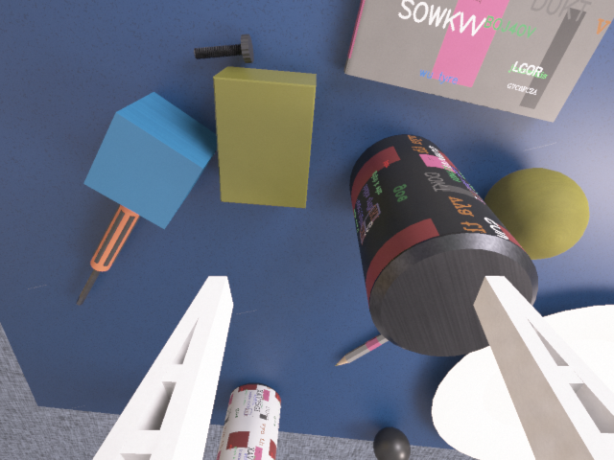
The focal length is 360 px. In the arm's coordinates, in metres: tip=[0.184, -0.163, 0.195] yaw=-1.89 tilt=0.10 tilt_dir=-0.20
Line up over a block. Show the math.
Block: at (264, 135)
Spot straight below the gripper: (332, 119)
Error right in the picture ≈ -0.038 m
Error up in the picture ≈ 0.001 m
Picture right, in the arm's axes = (cos(yaw), sin(yaw)) = (cos(-1.89), sin(-1.89)) = (-0.314, -0.949)
Picture up, in the arm's axes = (-sin(yaw), cos(yaw)) = (0.949, -0.314)
Move = error right · picture right + error up · picture up = -0.038 · (-0.314, -0.949) + 0.001 · (0.949, -0.314) = (0.013, 0.036) m
Goal = tip + move = (0.184, -0.163) + (0.013, 0.036) = (0.197, -0.127) m
Distance to move = √(0.013² + 0.036²) = 0.038 m
Already lined up (within 0.02 m)? 0.038 ≥ 0.02, so no
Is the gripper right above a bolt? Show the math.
Bolt: at (228, 50)
Spot straight below the gripper: (332, 119)
Error right in the picture ≈ -0.059 m
Error up in the picture ≈ 0.041 m
Picture right, in the arm's axes = (cos(yaw), sin(yaw)) = (cos(-1.89), sin(-1.89)) = (-0.314, -0.949)
Picture up, in the arm's axes = (-sin(yaw), cos(yaw)) = (0.949, -0.314)
Move = error right · picture right + error up · picture up = -0.059 · (-0.314, -0.949) + 0.041 · (0.949, -0.314) = (0.057, 0.043) m
Goal = tip + move = (0.184, -0.163) + (0.057, 0.043) = (0.241, -0.120) m
Distance to move = √(0.057² + 0.043²) = 0.071 m
Lined up (within 0.02 m)? 0.071 ≥ 0.02, so no
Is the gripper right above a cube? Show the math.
Cube: at (152, 158)
Spot straight below the gripper: (332, 119)
Error right in the picture ≈ -0.097 m
Error up in the picture ≈ -0.007 m
Picture right, in the arm's axes = (cos(yaw), sin(yaw)) = (cos(-1.89), sin(-1.89)) = (-0.314, -0.949)
Picture up, in the arm's axes = (-sin(yaw), cos(yaw)) = (0.949, -0.314)
Move = error right · picture right + error up · picture up = -0.097 · (-0.314, -0.949) + (-0.007) · (0.949, -0.314) = (0.024, 0.094) m
Goal = tip + move = (0.184, -0.163) + (0.024, 0.094) = (0.208, -0.069) m
Distance to move = √(0.024² + 0.094²) = 0.097 m
Lined up (within 0.02 m)? 0.097 ≥ 0.02, so no
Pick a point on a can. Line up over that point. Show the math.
Can: at (429, 247)
Spot straight below the gripper: (332, 119)
Error right in the picture ≈ 0.031 m
Error up in the picture ≈ -0.014 m
Picture right, in the arm's axes = (cos(yaw), sin(yaw)) = (cos(-1.89), sin(-1.89)) = (-0.314, -0.949)
Picture up, in the arm's axes = (-sin(yaw), cos(yaw)) = (0.949, -0.314)
Move = error right · picture right + error up · picture up = 0.031 · (-0.314, -0.949) + (-0.014) · (0.949, -0.314) = (-0.023, -0.025) m
Goal = tip + move = (0.184, -0.163) + (-0.023, -0.025) = (0.161, -0.188) m
Distance to move = √((-0.023)² + (-0.025)²) = 0.034 m
Already lined up (within 0.02 m)? 0.034 ≥ 0.02, so no
